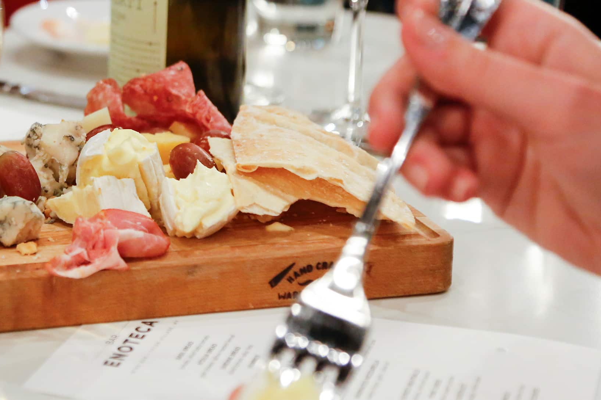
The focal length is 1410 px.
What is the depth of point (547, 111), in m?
0.680
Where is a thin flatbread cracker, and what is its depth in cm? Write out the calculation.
Position in the image: (291, 191)
Edges: (213, 155), (414, 220)
Size in pixels = √((414 - 213)² + (220 - 155)²) = 211 px
Actual size ≈ 12.2 cm
Distance from the camera = focal length · actual size / size in pixels = 1410 · 12.2 / 211 = 81.5 cm
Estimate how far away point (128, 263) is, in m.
0.764
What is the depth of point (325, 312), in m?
0.633
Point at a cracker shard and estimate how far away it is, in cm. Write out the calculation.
Position in the image: (297, 165)
Edges: (211, 138), (410, 210)
Size in pixels = √((410 - 211)² + (210 - 138)²) = 212 px
Actual size ≈ 12.3 cm
Distance from the camera = focal length · actual size / size in pixels = 1410 · 12.3 / 212 = 81.8 cm
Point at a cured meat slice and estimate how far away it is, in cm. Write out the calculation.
Position in the image: (157, 102)
Edges: (88, 96), (222, 114)
Size in pixels = √((222 - 88)² + (114 - 96)²) = 135 px
Actual size ≈ 9.0 cm
Distance from the camera = focal length · actual size / size in pixels = 1410 · 9.0 / 135 = 94.0 cm
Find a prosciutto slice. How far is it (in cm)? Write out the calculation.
Position in the image: (108, 243)
Edges: (48, 262), (160, 228)
Size in pixels = √((160 - 48)² + (262 - 228)²) = 117 px
Actual size ≈ 6.3 cm
Distance from the camera = focal length · actual size / size in pixels = 1410 · 6.3 / 117 = 75.9 cm
